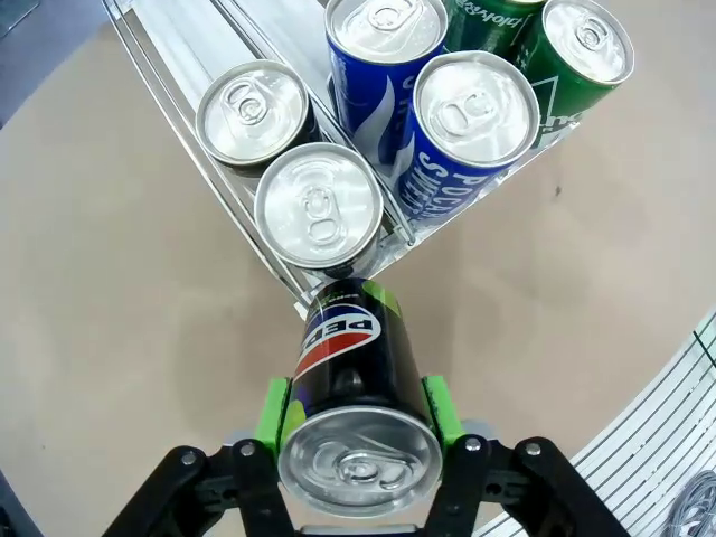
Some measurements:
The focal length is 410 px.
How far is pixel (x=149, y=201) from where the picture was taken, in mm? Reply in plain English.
The depth is 291 millimeters.

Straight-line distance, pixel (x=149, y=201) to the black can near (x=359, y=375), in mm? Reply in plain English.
I'd say 257 millimeters.

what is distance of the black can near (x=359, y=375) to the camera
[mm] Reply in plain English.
Approximately 118 millimeters.

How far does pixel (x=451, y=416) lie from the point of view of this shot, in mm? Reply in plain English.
It's roughly 120 millimeters from the lens.

